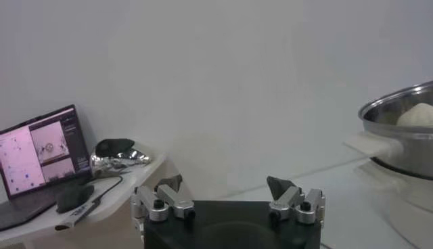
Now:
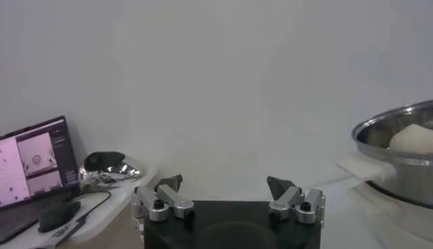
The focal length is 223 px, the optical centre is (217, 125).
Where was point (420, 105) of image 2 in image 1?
[428, 85]
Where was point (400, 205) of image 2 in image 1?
[407, 180]
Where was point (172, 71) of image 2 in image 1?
[178, 57]
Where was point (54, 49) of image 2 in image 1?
[61, 38]
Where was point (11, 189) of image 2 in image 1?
[27, 176]
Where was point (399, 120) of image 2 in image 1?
[407, 100]
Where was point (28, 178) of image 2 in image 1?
[42, 165]
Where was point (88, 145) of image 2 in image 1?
[98, 133]
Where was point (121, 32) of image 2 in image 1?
[126, 19]
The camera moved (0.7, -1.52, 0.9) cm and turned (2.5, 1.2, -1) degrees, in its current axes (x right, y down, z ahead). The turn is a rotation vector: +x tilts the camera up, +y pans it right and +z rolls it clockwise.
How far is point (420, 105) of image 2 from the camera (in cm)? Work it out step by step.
Same point in image 1: (428, 85)
Lens distortion: small
Without the rotation = (428, 85) rotated by (-2.5, -1.2, 1) degrees = (419, 99)
Parallax in y = 99 - 105 = -6 px, too small to triangulate
Depth by eye ≈ 45.2 cm
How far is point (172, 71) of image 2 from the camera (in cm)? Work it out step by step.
Same point in image 1: (178, 57)
Lens distortion: small
Without the rotation = (178, 57) rotated by (-2.5, -1.2, 1) degrees = (175, 67)
Parallax in y = 67 - 71 = -4 px, too small to triangulate
Depth by eye ≈ 68.8 cm
